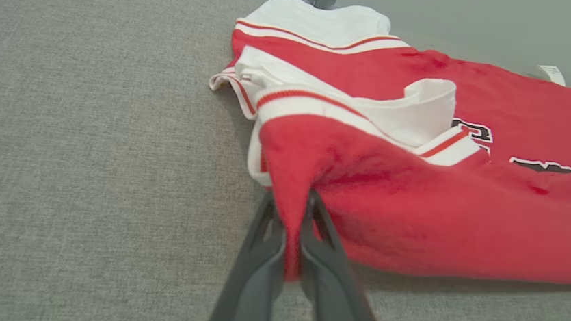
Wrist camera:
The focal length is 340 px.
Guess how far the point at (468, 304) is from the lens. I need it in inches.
roughly 6.8 in
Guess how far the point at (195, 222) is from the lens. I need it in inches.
roughly 6.4 in
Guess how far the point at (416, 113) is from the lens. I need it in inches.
roughly 8.0 in
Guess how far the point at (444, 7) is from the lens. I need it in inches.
roughly 26.1 in
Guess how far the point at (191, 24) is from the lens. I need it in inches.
roughly 10.5 in
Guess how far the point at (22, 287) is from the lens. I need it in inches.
roughly 5.1 in
